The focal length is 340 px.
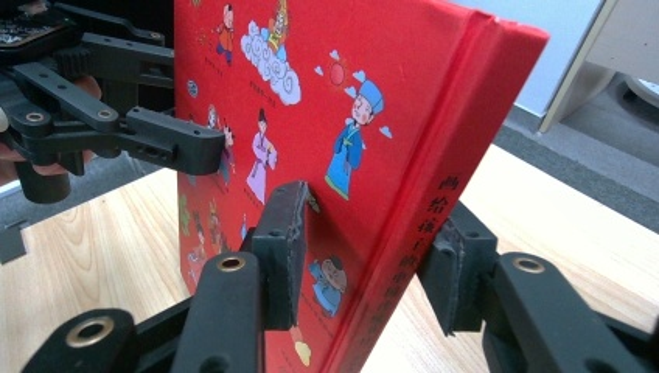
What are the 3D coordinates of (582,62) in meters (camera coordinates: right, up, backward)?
(0.902, 0.439, -1.191)

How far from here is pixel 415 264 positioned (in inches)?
3.17

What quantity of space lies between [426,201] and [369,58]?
0.031 m

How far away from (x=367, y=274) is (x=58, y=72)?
18.3 cm

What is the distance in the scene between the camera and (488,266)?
0.233 feet

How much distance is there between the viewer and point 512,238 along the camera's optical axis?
0.342m

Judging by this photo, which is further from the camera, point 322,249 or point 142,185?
point 142,185

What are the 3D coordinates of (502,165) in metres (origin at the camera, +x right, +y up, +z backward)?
(0.217, 0.026, -0.418)

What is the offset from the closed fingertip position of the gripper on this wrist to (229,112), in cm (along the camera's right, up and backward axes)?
(-5.1, 3.8, -3.2)

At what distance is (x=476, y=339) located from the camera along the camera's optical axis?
0.274 metres

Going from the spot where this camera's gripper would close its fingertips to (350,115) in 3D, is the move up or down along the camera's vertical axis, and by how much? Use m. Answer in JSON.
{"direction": "up", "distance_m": 0.022}

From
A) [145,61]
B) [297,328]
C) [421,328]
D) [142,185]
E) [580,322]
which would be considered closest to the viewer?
[580,322]

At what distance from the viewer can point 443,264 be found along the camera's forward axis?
0.242 ft

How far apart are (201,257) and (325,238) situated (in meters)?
0.169

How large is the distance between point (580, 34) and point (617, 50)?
123 millimetres

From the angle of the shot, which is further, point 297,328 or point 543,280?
point 297,328

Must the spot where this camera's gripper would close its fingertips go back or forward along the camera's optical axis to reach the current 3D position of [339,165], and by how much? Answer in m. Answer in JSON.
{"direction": "back", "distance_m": 0.031}

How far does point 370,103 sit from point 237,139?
0.277 feet

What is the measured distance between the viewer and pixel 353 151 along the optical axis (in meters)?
0.077

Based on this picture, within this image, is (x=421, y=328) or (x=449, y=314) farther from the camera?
(x=421, y=328)

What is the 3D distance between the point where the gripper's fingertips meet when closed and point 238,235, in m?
0.078

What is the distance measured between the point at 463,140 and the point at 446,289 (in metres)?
0.034

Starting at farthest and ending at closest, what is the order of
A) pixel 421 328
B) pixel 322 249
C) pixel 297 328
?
pixel 421 328
pixel 297 328
pixel 322 249

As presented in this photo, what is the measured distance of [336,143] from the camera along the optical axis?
8.1 cm

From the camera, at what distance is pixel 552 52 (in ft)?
4.078

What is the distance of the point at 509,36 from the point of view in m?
0.050

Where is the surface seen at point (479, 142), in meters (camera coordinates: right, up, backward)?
(0.028, 0.008, -0.062)
